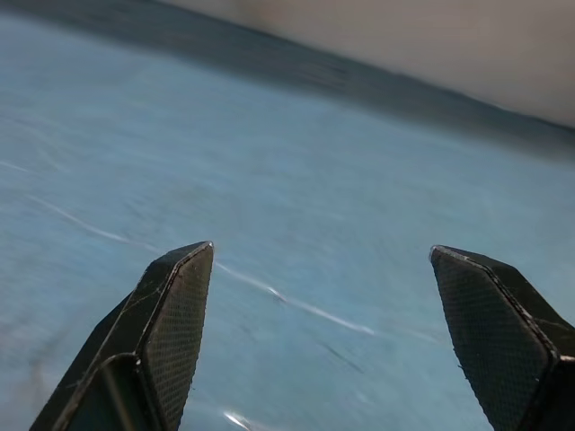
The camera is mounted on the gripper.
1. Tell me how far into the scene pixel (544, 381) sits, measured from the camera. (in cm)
6.0
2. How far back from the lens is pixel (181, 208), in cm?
21.8
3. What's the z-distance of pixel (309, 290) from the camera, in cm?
19.2
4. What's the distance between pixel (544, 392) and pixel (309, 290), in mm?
135
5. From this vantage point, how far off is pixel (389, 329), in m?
0.184
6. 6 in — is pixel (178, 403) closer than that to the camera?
yes
